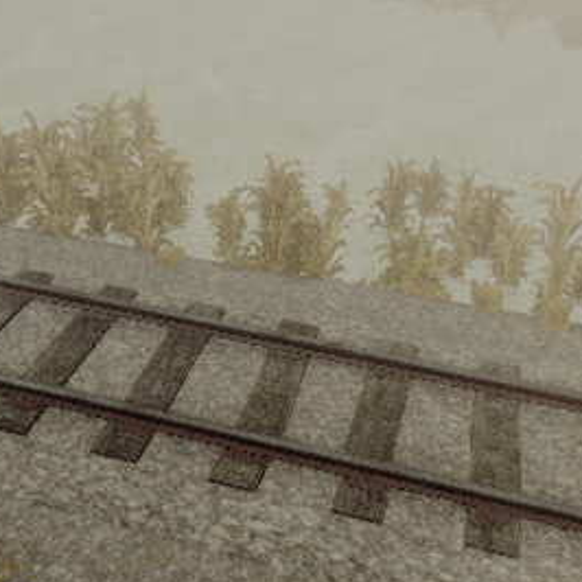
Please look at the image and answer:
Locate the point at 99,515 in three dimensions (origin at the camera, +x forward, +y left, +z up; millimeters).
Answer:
(6824, 1763, -2039)

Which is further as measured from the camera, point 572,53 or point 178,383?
point 572,53

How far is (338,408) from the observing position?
776cm

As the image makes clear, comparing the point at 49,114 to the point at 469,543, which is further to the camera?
the point at 49,114

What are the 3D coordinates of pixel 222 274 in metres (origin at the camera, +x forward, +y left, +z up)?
(10.03, 0.96, 0.29)

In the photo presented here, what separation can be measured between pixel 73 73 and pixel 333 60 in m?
7.46

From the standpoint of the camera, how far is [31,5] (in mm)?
24639

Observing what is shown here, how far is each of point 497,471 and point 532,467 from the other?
16.1 inches

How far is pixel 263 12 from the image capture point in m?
24.9

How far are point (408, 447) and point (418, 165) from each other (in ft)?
29.3

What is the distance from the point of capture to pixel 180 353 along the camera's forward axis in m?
8.32

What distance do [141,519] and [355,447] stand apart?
2.16 meters

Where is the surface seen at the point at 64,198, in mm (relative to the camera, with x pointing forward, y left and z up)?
(11122, 3558, 1528)

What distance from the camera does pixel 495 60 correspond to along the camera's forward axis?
20.5 meters

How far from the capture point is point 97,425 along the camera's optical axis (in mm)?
7511

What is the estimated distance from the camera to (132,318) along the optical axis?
8779 millimetres

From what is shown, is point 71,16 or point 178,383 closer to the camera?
point 178,383

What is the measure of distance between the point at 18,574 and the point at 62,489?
0.82 meters

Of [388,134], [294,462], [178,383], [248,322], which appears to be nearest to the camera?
[294,462]

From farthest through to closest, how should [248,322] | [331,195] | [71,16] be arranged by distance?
[71,16], [331,195], [248,322]

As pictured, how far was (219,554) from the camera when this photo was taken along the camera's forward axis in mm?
6551

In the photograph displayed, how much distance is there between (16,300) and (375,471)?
16.5 ft

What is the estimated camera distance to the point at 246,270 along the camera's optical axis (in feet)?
33.9
